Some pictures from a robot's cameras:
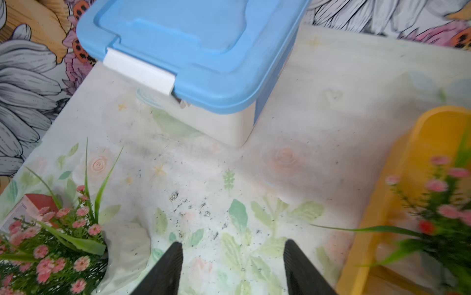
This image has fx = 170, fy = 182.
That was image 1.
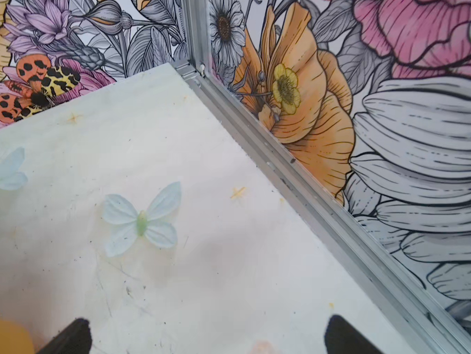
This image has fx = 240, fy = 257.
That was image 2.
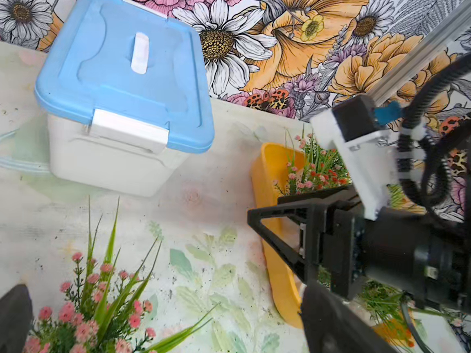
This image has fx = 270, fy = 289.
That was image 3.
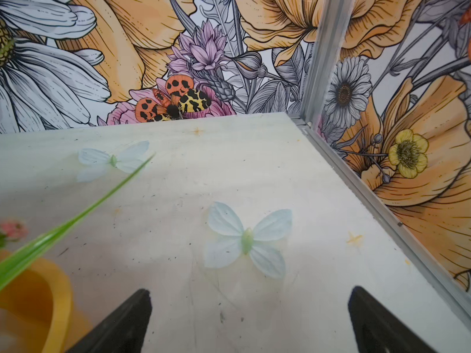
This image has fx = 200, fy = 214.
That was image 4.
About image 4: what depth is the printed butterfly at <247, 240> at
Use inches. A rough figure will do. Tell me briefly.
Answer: 9 inches from the camera.
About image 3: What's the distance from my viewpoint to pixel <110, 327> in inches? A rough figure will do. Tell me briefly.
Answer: 9 inches from the camera.
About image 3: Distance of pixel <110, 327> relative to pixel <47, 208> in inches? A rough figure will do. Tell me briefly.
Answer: roughly 9 inches
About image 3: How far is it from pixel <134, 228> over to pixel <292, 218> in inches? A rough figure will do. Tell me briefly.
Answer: 10 inches
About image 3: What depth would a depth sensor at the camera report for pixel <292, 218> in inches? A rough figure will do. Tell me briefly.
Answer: I'd estimate 12 inches.
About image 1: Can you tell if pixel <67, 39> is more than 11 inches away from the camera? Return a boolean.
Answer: True
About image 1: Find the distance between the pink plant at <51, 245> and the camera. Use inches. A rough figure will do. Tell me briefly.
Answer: The pink plant at <51, 245> sits about 6 inches away.
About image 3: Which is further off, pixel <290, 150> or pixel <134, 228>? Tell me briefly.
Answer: Pixel <290, 150>, by depth.
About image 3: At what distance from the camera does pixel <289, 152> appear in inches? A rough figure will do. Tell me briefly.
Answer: 27 inches.
